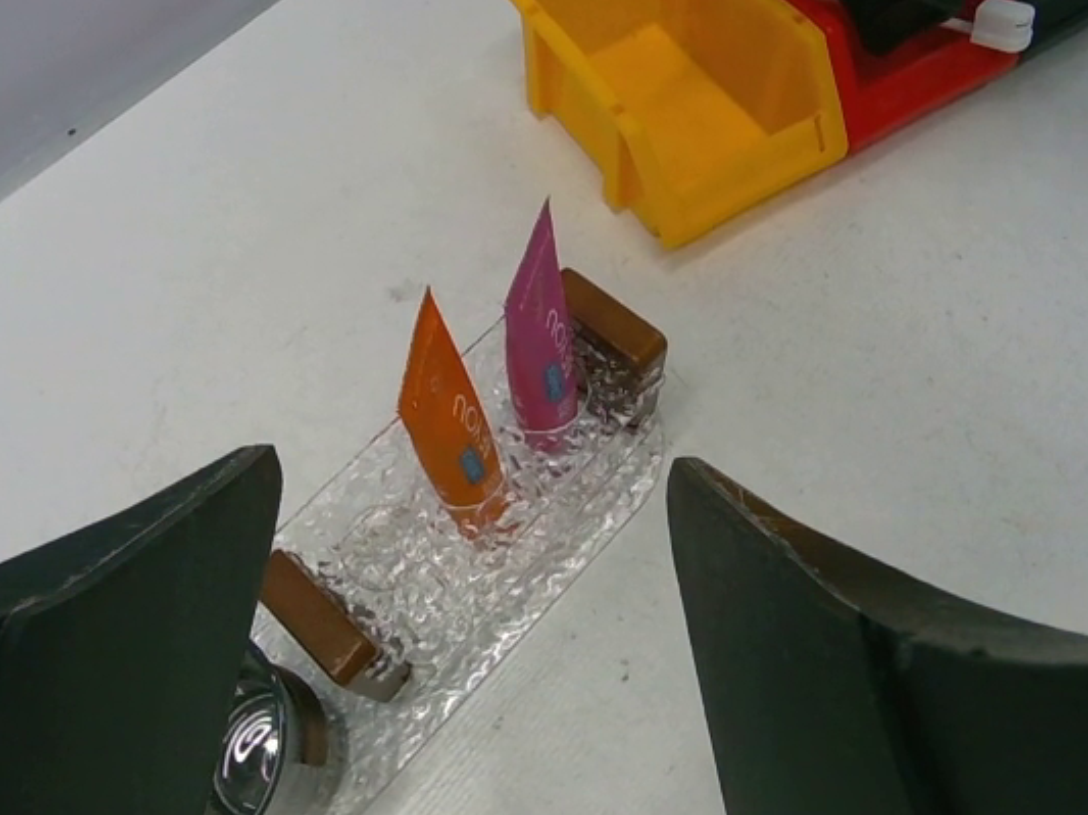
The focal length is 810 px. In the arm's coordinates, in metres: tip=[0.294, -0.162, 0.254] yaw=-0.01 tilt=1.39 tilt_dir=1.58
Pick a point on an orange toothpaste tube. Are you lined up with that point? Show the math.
Orange toothpaste tube: at (443, 415)
Where the gripper would land, going straight down: (542, 674)
Error right in the picture ≈ -0.026 m
Error up in the picture ≈ 0.064 m
Picture right, in the arm's axes = (cos(yaw), sin(yaw)) = (cos(-0.01), sin(-0.01)) = (1.000, -0.010)
Picture up, in the arm's axes = (-sin(yaw), cos(yaw)) = (0.010, 1.000)
Move = error right × picture right + error up × picture up = -0.026 × (1.000, -0.010) + 0.064 × (0.010, 1.000) = (-0.025, 0.064) m
Target = tip + move = (0.294, -0.162) + (-0.025, 0.064) = (0.269, -0.098) m
Distance to move = √((-0.025)² + 0.064²) = 0.069 m
Lined up (within 0.02 m)? 0.069 ≥ 0.02, so no
